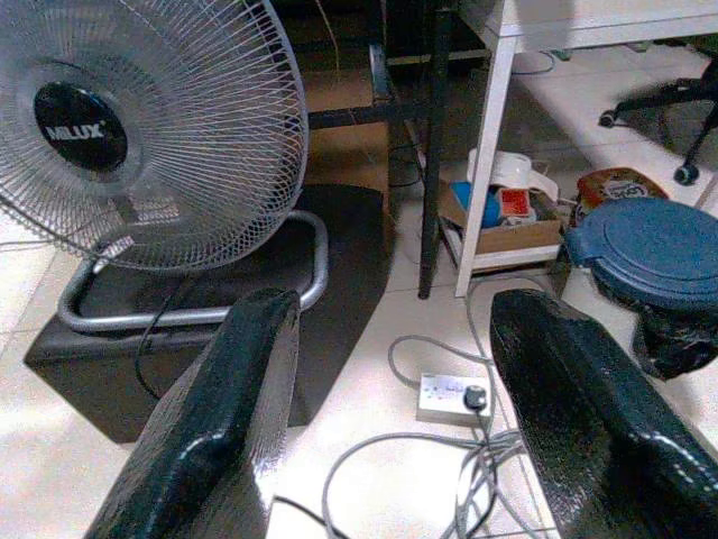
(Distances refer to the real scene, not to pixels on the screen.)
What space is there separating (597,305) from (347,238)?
0.41 meters

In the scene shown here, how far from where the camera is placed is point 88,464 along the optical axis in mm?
805

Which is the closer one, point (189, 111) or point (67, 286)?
point (189, 111)

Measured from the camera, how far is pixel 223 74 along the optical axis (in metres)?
0.43

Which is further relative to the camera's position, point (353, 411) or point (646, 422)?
point (353, 411)

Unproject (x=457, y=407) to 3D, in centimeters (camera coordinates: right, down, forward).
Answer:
(17.1, 24.5, 79.1)

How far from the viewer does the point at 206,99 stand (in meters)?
0.45

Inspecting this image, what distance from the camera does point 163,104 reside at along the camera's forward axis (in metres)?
0.45

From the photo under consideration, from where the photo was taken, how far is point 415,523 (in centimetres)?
70.7

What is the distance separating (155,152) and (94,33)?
0.12 metres

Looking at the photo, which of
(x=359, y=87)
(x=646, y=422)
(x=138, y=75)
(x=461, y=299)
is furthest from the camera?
(x=461, y=299)

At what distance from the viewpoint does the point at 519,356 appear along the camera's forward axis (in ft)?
0.28

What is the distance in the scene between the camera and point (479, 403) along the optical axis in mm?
787

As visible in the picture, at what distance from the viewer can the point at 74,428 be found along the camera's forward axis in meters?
0.85

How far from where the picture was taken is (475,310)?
951 mm

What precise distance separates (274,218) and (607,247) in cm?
49.9

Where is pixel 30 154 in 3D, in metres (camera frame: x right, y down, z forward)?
(-0.357, -0.122, 0.495)

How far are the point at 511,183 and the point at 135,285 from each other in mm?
728

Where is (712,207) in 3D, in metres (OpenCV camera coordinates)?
(0.682, -0.113, 0.873)

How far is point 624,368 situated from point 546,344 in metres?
0.01

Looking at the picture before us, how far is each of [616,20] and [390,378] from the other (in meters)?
0.66

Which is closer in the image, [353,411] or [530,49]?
[530,49]

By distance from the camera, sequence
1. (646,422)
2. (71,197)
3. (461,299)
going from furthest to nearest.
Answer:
(461,299) → (71,197) → (646,422)
